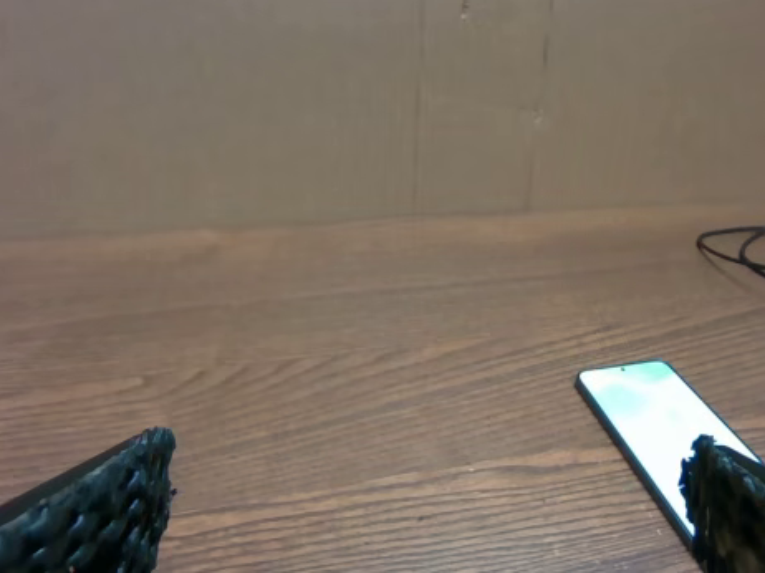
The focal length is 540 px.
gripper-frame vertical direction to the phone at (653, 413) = down
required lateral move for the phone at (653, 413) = right
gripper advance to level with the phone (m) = 0.21
